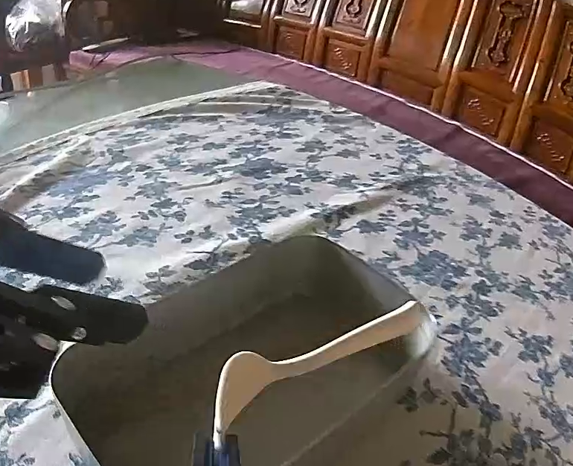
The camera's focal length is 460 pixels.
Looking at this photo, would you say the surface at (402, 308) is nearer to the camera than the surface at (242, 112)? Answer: yes
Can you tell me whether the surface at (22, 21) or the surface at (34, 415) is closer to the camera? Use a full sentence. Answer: Looking at the surface at (22, 21) and the surface at (34, 415), the camera sits closer to the surface at (34, 415).
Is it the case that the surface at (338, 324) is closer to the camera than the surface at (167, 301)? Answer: no
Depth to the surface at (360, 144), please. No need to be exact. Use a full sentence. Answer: The distance between the lens and the surface at (360, 144) is 63 centimeters.
